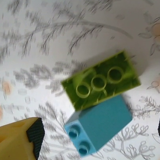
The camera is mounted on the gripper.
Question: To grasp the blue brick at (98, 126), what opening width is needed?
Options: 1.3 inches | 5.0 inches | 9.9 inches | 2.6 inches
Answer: 1.3 inches

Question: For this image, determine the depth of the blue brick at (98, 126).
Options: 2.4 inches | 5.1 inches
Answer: 5.1 inches

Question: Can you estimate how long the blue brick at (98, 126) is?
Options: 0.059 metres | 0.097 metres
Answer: 0.059 metres

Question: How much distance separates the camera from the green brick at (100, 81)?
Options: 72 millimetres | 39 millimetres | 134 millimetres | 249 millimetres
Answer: 134 millimetres

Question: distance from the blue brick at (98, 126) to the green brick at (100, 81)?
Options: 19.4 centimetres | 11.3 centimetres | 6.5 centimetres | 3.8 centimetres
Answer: 3.8 centimetres

